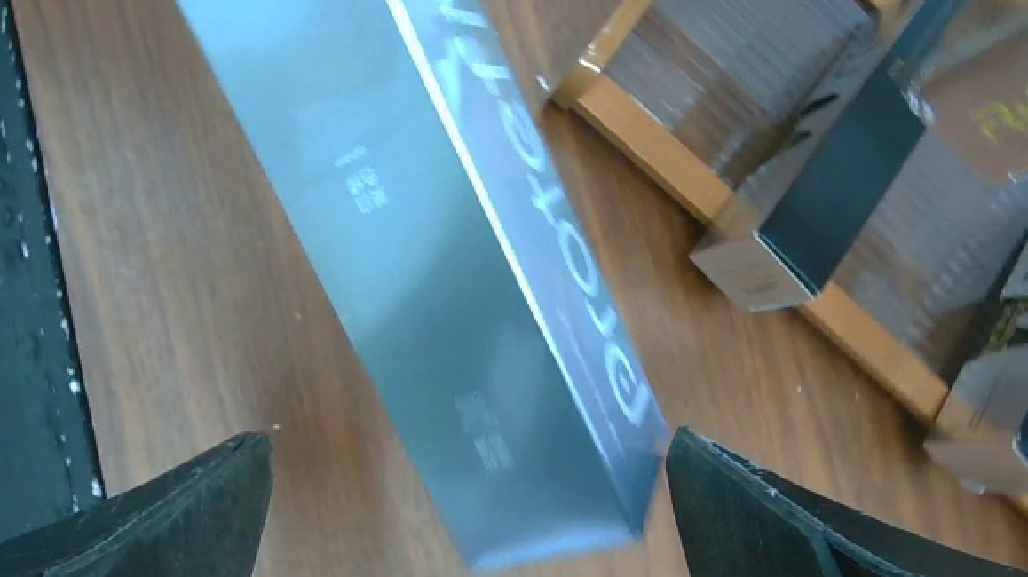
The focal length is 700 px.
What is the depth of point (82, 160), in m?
0.286
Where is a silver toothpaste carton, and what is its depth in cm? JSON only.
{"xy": [347, 38], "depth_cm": 11.1}
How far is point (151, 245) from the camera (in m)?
0.291
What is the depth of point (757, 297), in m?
0.316
